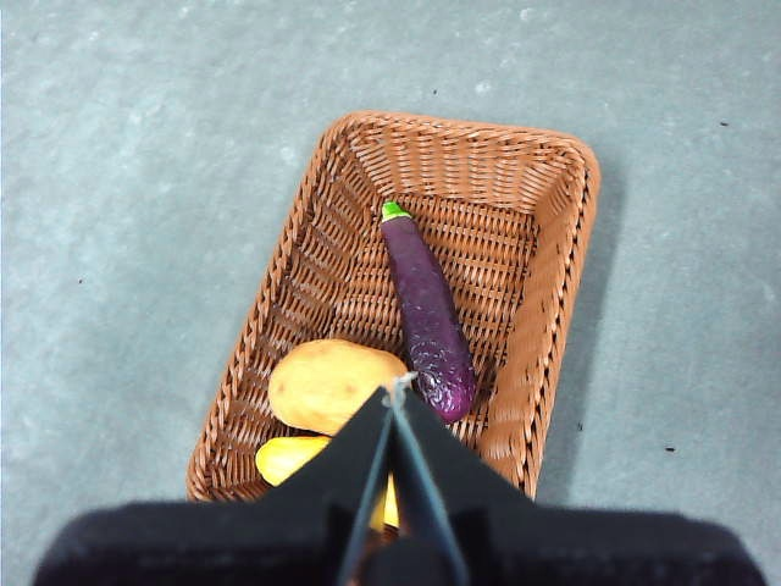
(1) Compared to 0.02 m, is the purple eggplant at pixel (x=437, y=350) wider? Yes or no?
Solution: yes
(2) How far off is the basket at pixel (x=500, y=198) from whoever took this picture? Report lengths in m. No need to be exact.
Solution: 0.40 m
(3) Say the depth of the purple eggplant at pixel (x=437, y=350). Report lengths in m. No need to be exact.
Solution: 0.33 m
